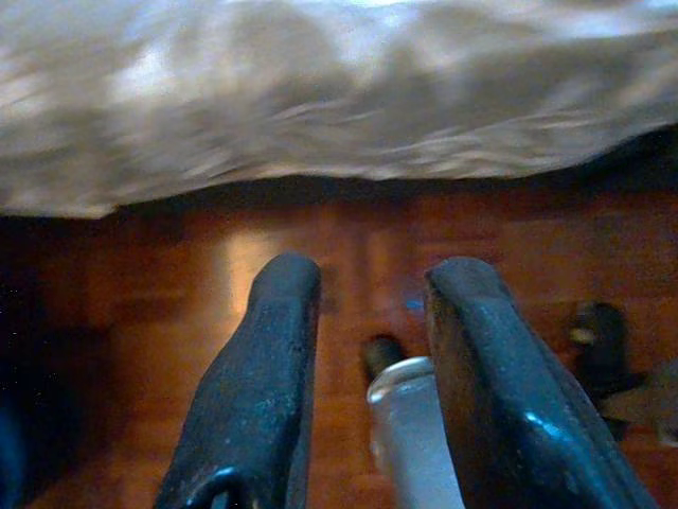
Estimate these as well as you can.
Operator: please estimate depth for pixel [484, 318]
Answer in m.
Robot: About 0.071 m.
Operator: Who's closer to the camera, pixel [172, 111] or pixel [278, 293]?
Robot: Pretty sure it's pixel [278, 293].
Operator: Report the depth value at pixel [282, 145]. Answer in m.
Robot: Estimated at 0.321 m.
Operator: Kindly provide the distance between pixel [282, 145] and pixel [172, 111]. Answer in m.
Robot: The distance is about 0.081 m.
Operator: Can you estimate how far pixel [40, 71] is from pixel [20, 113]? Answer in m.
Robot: Best guess: 0.038 m.
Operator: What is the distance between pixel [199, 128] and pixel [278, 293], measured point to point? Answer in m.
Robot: That's roughly 0.244 m.
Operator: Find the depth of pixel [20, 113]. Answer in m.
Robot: I'd say 0.277 m.
